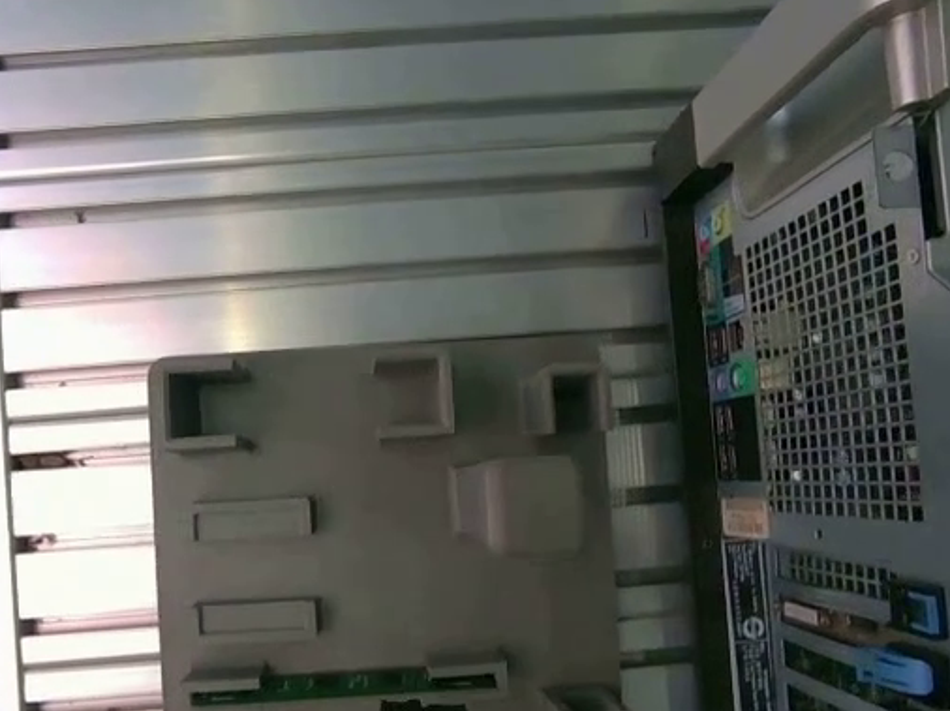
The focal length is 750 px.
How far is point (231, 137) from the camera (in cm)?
36.5
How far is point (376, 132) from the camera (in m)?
0.367
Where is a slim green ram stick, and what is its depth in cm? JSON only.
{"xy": [344, 683], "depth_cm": 34.5}
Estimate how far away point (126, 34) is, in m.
0.365
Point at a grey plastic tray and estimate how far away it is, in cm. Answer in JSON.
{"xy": [363, 563], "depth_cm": 35.1}
